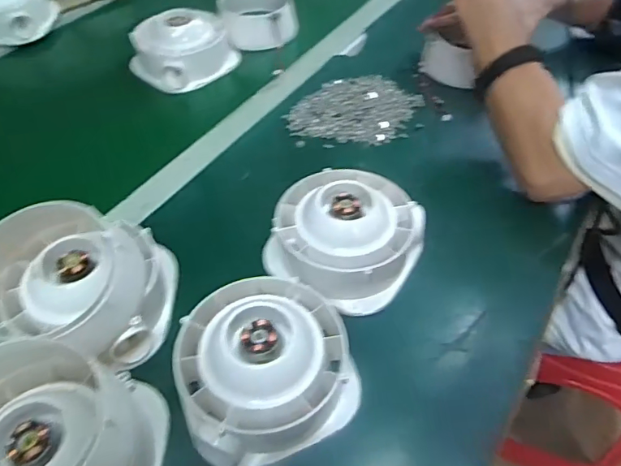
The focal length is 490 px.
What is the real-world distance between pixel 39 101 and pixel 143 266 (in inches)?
24.86

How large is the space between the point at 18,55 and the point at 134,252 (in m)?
0.596

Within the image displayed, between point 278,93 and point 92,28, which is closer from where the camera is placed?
point 278,93

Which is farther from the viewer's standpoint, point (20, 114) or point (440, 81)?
point (20, 114)

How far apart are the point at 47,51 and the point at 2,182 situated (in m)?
0.237

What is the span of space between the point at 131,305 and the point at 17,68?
2.082ft

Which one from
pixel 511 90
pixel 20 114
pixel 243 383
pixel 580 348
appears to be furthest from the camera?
pixel 20 114

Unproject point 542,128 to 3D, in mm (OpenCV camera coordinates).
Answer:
(222, -100, 467)

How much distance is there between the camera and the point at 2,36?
73.0 centimetres

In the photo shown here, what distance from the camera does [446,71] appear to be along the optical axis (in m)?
0.665

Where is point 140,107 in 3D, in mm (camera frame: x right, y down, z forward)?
(-366, -269, 1048)

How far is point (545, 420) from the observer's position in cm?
104.4

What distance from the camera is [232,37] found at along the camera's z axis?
73.1 cm

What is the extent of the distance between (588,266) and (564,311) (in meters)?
0.068

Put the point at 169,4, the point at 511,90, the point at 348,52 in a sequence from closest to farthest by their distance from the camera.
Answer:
the point at 511,90, the point at 348,52, the point at 169,4

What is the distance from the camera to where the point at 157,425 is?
14.88 inches

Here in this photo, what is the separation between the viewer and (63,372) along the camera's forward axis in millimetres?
373

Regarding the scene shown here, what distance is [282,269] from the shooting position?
0.471m

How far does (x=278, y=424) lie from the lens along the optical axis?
346 millimetres

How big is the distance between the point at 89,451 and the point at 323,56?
0.605m

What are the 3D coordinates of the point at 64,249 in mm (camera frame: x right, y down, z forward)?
(-206, 14, 410)

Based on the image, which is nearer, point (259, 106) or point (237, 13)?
point (259, 106)

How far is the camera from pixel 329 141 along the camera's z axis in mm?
599
